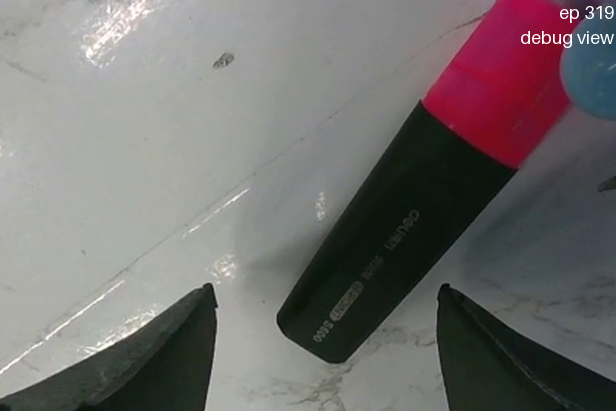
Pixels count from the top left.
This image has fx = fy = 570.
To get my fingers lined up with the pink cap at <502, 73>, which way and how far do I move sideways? right: 3.8 centimeters
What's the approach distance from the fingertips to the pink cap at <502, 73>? around 2.1 centimeters
